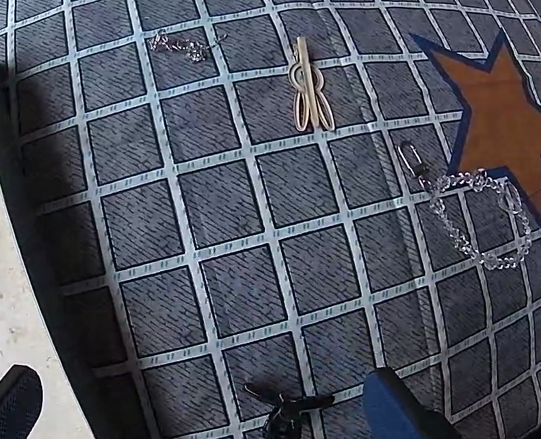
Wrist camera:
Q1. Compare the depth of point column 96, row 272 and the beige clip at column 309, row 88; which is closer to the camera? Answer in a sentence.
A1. In this photo, of point column 96, row 272 and the beige clip at column 309, row 88, the one closer to the camera is point column 96, row 272.

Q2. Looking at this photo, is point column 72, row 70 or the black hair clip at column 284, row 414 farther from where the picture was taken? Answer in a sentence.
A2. Looking at point column 72, row 70 and the black hair clip at column 284, row 414, the one further back is point column 72, row 70.

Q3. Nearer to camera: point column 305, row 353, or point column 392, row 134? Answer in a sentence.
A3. Between point column 305, row 353 and point column 392, row 134, the one closer to the camera is point column 305, row 353.

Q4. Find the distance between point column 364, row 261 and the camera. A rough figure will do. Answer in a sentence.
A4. The estimated depth of point column 364, row 261 from the camera is 19 centimetres.

